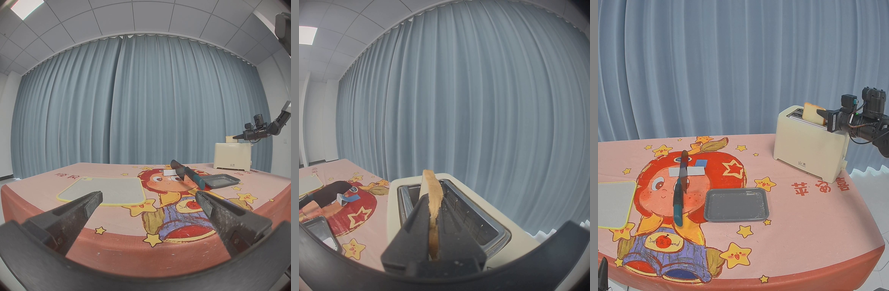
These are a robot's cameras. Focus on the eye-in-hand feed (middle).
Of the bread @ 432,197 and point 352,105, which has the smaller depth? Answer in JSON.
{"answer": "bread @ 432,197"}
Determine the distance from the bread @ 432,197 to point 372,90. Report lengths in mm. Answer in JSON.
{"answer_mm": 1688}
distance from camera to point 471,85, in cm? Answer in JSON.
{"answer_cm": 71.2}
